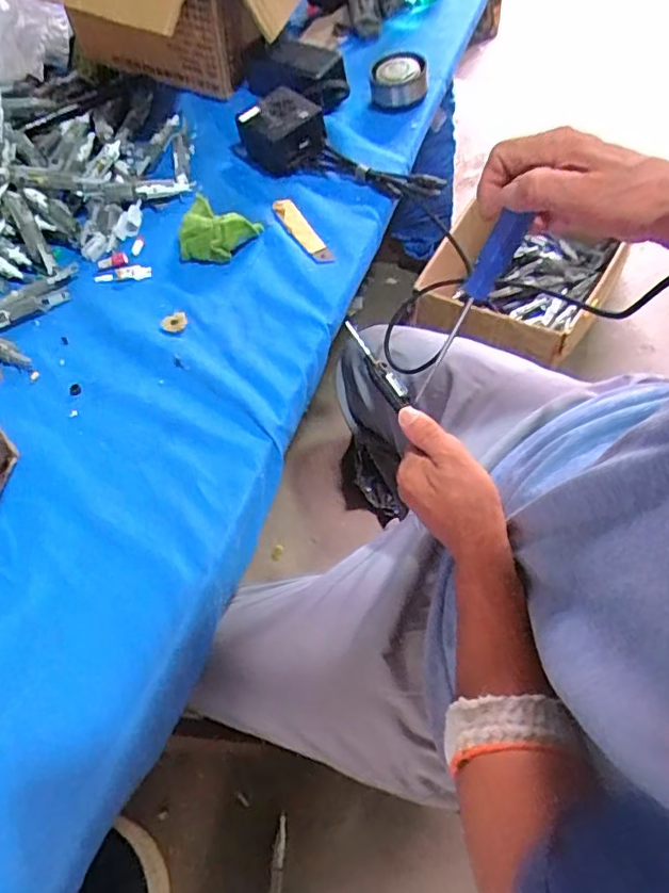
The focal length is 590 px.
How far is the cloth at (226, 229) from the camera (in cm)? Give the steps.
Endpoints: (191, 204), (257, 236)
Physical size ≈ 8.0 cm
Size in the image = √((257 − 191)² + (236 − 204)²) = 73 px
Distance from the camera = focal length × physical size ÷ size in the image = 590 × 8.0 ÷ 73 = 64.7 cm
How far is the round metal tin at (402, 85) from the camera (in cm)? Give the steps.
Endpoints: (398, 52), (398, 112)
Physical size ≈ 7.1 cm
Size in the image = 112 − 52 = 60 px
Distance from the camera = focal length × physical size ÷ size in the image = 590 × 7.1 ÷ 60 = 69.8 cm
